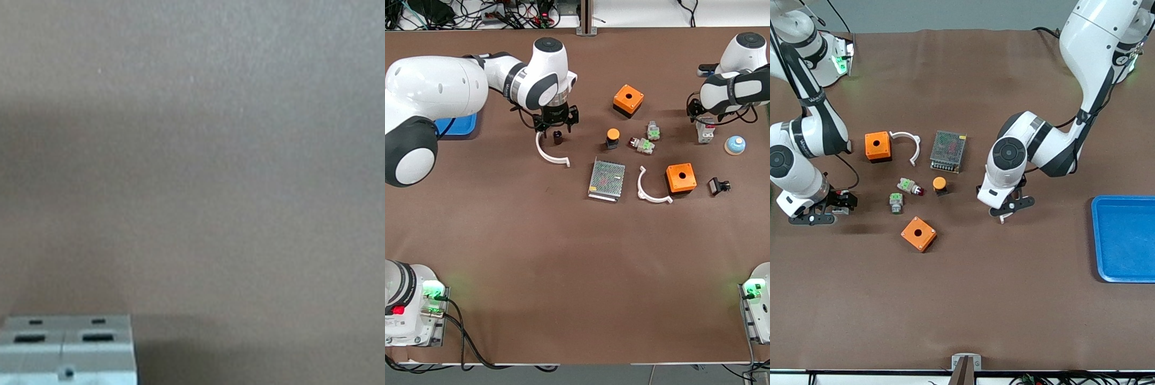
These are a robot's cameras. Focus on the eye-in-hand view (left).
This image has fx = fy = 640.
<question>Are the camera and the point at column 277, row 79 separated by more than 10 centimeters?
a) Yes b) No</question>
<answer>a)</answer>
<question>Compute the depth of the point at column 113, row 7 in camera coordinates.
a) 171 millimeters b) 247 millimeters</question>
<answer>a)</answer>
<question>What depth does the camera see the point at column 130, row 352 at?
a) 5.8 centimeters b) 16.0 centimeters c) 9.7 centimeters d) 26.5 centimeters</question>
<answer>b)</answer>
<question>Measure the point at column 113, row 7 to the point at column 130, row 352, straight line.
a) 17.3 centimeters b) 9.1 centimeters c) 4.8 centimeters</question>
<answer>b)</answer>
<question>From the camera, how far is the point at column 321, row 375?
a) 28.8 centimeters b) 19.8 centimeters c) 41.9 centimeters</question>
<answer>b)</answer>
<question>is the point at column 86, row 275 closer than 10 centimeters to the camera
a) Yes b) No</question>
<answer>b)</answer>
